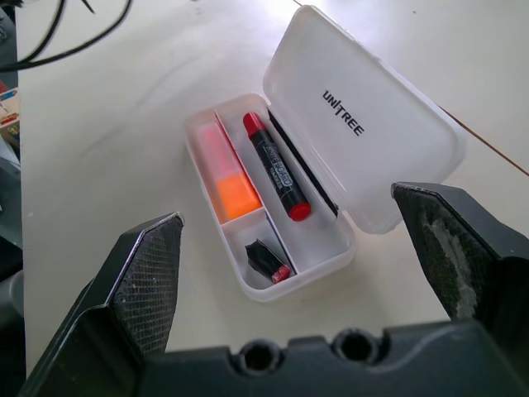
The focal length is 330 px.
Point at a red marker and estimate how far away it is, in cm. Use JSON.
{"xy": [293, 198], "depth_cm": 23.9}
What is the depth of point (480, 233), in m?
0.06
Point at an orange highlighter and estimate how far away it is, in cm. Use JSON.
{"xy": [237, 198], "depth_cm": 24.5}
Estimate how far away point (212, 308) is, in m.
0.21
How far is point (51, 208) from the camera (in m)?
0.28
